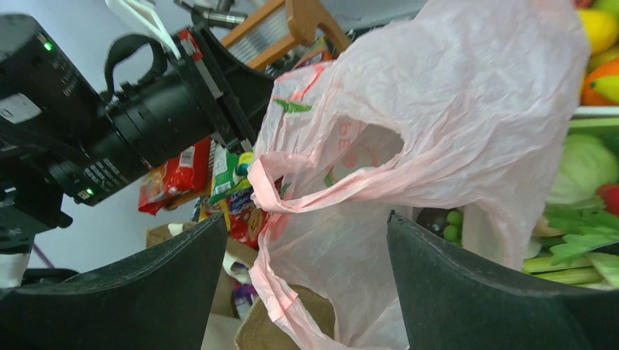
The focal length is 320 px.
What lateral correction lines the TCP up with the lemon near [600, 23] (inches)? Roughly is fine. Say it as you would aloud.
right: thirteen inches
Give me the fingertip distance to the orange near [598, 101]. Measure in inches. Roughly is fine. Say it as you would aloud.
fifteen inches
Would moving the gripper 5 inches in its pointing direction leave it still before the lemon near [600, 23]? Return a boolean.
true
